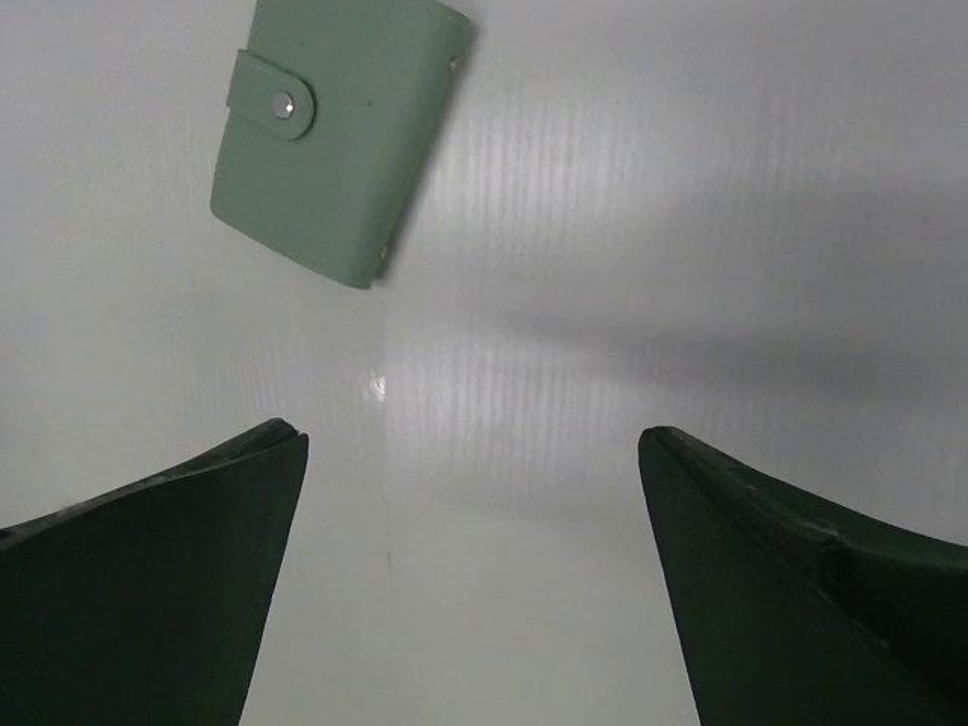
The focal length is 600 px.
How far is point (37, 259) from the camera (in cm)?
29.9
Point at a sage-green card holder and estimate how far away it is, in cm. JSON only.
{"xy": [341, 82], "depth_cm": 21.3}
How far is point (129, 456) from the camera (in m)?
0.312
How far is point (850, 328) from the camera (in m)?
0.198
